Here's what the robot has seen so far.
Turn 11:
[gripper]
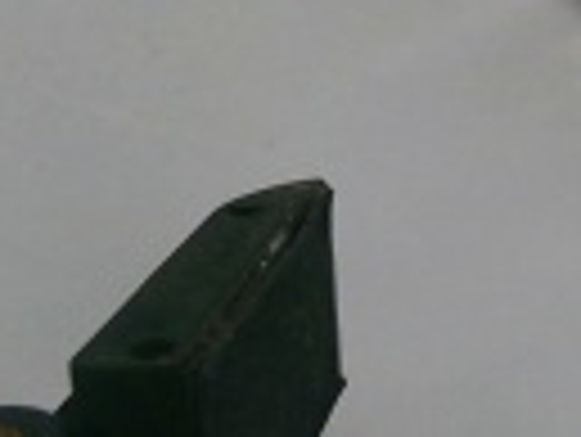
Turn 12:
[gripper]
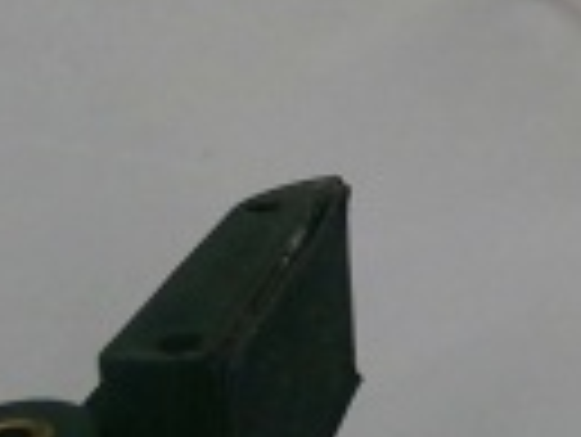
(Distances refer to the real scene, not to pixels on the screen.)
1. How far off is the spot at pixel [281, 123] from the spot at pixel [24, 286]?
6.7 cm
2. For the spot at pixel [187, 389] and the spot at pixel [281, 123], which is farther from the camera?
the spot at pixel [281, 123]
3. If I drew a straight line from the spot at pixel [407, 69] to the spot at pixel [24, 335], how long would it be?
10.8 cm
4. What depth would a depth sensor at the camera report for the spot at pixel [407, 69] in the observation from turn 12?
25.2 cm
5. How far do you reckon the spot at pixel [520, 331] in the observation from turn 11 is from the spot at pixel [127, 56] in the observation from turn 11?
13.7 cm
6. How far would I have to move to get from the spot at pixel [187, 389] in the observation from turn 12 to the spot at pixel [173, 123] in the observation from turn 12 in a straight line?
18.5 cm
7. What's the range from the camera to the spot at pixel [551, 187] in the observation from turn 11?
23.1 cm
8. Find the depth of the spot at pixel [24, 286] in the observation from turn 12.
22.7 cm
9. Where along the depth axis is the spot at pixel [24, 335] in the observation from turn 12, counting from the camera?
21.8 cm
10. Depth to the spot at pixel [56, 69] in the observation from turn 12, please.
27.5 cm
